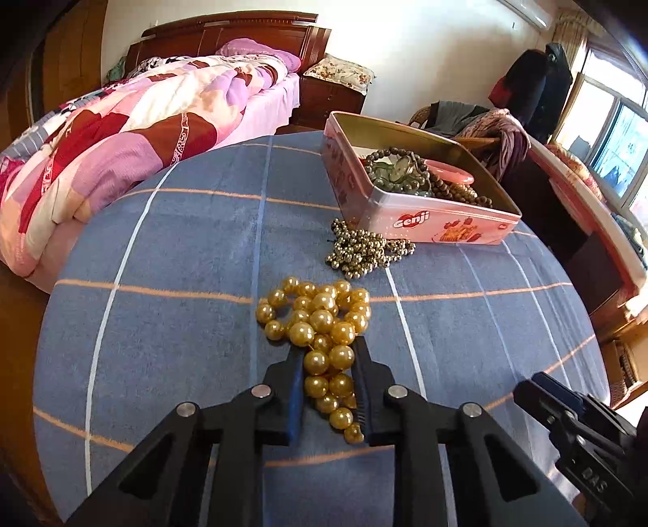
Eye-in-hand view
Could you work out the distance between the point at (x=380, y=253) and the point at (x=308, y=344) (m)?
0.087 m.
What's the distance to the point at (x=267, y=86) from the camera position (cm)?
96.3 cm.
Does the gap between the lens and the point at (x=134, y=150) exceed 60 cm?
No.
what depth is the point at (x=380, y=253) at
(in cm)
16.9 cm.
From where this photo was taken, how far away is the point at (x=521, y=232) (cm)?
27.1 cm.
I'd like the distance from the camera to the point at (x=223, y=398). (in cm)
10.1 cm.
